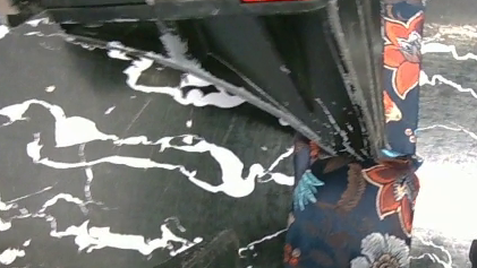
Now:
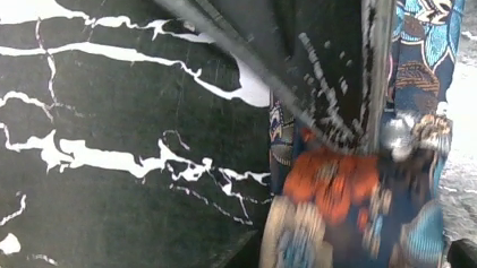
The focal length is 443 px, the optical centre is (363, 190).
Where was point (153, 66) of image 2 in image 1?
[160, 170]
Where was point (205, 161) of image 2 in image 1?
[196, 239]
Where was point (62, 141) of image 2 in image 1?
[93, 229]
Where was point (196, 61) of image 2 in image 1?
[191, 165]
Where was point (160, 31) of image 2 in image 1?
[166, 145]
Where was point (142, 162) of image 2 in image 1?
[149, 242]
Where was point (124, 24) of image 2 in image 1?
[141, 142]
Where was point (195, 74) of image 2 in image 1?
[191, 174]
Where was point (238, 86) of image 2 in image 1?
[221, 182]
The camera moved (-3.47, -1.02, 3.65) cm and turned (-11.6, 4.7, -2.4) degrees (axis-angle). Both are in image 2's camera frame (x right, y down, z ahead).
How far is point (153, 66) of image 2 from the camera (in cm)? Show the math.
In image 1: (160, 170)
Lens distortion: small
With the camera's turn undone = (160, 170) rotated by (11.6, -4.7, 2.4) degrees = (109, 65)
Parallax in x = 109 - 153 = -44 px
Pixels from centre = 109 - 363 = -254 px
Depth = (focal length × move right - pixels from centre × move ahead) / parallax = (443 × (-3.47) - (-254) × 3.65) / (-44) = (-1537.21 - (-927.1)) / (-44) = -610.11 / (-44) = 13.9 cm
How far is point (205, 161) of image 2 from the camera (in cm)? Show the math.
In image 1: (196, 239)
Lens distortion: small
With the camera's turn undone = (196, 239) rotated by (11.6, -4.7, 2.4) degrees = (153, 141)
Parallax in x = 153 - 205 = -52 px
Pixels from centre = 153 - 363 = -210 px
Depth = (focal length × move right - pixels from centre × move ahead) / parallax = (443 × (-3.47) - (-210) × 3.65) / (-52) = (-1537.21 - (-766.5)) / (-52) = -770.71 / (-52) = 14.8 cm
